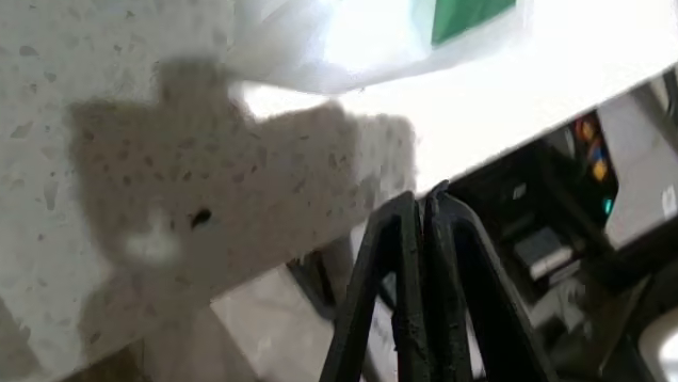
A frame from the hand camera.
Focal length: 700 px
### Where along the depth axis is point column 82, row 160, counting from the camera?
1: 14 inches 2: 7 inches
2

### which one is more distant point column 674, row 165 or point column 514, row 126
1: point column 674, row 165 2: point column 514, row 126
1

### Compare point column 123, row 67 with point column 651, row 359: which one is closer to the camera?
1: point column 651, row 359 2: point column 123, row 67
2

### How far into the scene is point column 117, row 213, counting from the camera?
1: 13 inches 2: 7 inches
2

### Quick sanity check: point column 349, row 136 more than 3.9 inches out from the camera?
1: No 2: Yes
2

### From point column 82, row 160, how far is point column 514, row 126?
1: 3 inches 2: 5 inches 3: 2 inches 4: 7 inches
2

